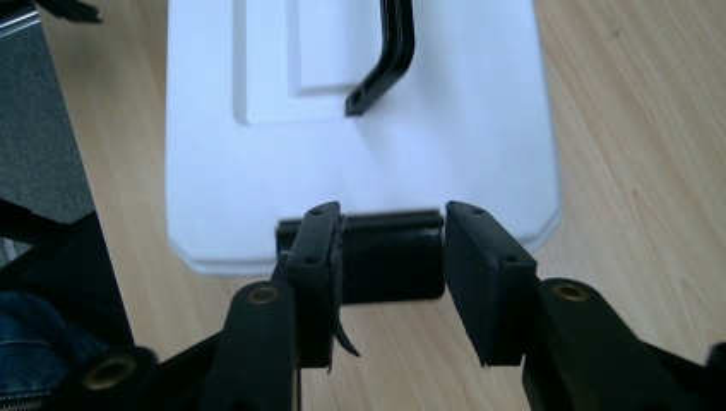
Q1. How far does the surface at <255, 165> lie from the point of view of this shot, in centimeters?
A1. About 17.1 centimeters

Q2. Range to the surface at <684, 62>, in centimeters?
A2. About 31.0 centimeters

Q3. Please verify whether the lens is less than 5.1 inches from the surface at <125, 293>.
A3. No

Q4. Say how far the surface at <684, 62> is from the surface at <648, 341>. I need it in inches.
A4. About 9.1 inches

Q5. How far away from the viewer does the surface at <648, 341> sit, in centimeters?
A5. About 27.7 centimeters

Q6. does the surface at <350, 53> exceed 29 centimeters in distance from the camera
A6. No

